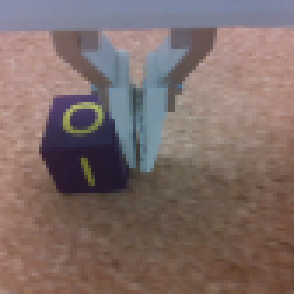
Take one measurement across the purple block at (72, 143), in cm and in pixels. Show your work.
Real span ~ 3.4 cm
Endpoints: (43, 143), (117, 143)
Span in the image = 117 - 43 = 74 px
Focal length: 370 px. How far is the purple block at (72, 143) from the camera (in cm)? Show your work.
Depth = focal length * real span / span in the image = 370 * 3.4 / 74 = 17.0 cm
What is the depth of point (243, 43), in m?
0.256
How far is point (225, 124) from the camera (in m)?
0.205
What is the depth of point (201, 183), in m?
0.179
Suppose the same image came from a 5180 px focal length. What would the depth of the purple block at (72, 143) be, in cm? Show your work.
Depth = focal length * real span / span in the image = 5180 * 3.4 / 74 = 238.0 cm
